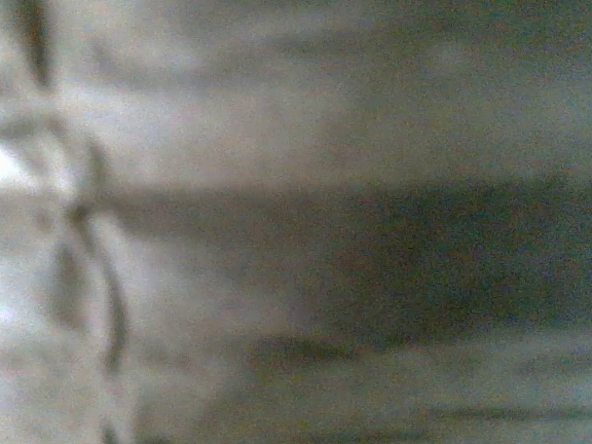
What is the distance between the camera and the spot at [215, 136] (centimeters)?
7.0 cm.

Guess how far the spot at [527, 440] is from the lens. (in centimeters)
3.2 cm.

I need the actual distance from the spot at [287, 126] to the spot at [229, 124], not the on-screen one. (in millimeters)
9 mm.

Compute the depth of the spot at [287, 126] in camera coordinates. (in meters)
0.071 m.

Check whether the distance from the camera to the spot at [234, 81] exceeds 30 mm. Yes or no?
Yes.

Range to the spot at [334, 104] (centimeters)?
7.2 cm.

